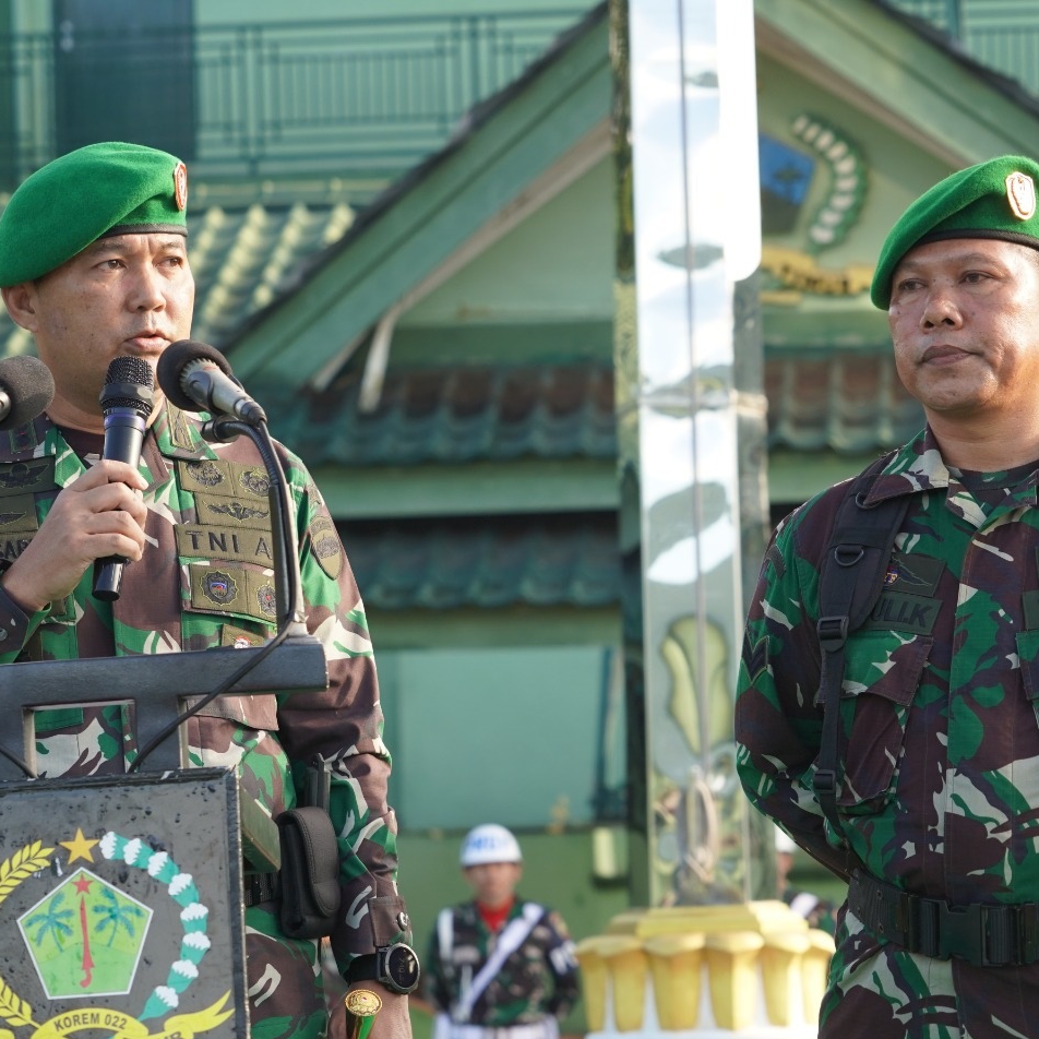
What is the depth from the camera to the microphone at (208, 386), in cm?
346.5
